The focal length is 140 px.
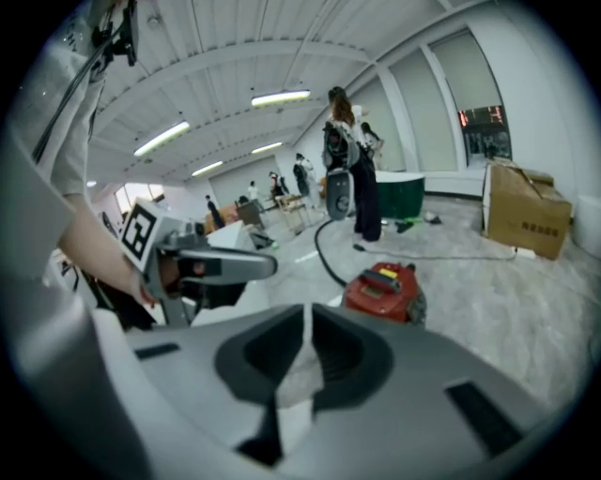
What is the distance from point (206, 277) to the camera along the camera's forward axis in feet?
0.414

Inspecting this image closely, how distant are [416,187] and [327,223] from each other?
1.442m

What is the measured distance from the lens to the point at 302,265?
1480 mm

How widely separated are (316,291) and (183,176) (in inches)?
265.54

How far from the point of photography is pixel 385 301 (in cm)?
35.2

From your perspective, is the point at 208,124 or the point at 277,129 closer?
the point at 208,124

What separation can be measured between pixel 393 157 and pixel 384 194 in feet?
5.714

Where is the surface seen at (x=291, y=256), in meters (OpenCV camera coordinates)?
(-0.169, 0.256, 1.756)

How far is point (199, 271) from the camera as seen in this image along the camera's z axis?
4.88 inches

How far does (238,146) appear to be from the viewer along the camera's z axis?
4.422 m

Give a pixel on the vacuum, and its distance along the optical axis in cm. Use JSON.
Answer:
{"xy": [383, 291], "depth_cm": 38.6}

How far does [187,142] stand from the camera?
2.720 meters

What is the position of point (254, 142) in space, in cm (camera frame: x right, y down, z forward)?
(-189.9, -358.6, 459.5)

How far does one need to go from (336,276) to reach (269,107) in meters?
3.939

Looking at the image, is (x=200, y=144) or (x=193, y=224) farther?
(x=200, y=144)

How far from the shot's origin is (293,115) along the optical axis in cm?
365.1

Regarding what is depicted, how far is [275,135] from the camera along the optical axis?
15.024 ft

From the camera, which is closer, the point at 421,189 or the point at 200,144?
the point at 421,189
